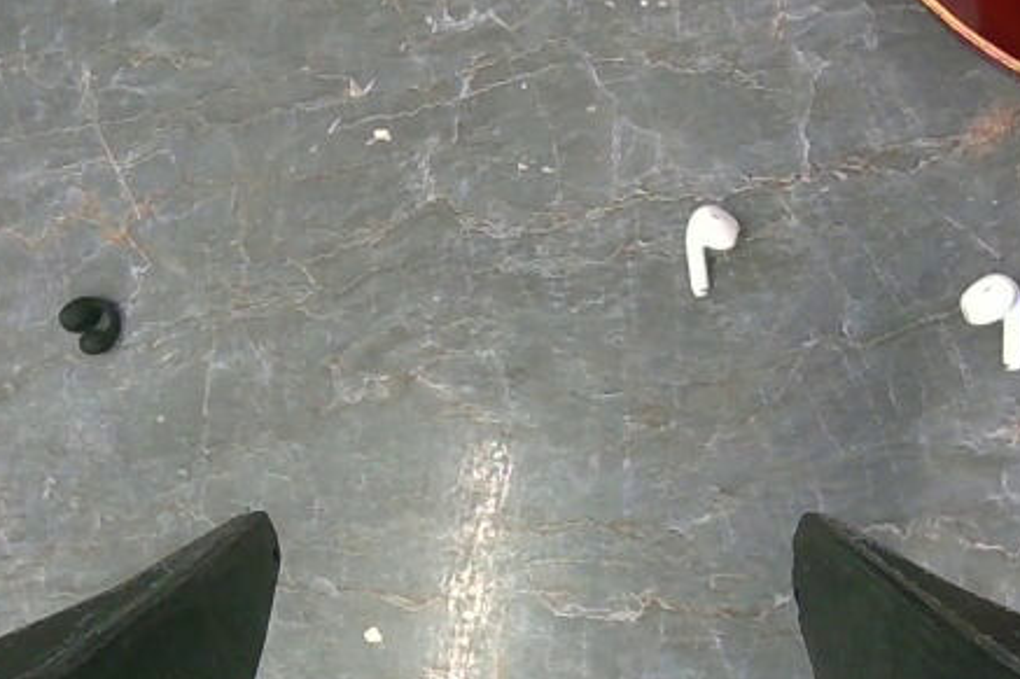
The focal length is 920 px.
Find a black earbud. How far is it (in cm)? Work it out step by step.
Pixel: (94, 318)
Edge pixels: (75, 299), (113, 347)
Span in the image = sqrt((113 - 75)^2 + (347 - 299)^2) = 61 px
Real span: about 2.6 cm
Depth = focal length * real span / span in the image = 920 * 2.6 / 61 = 39.2 cm
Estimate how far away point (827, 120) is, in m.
0.325
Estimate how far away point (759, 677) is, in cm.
31.6
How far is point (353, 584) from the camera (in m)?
0.363
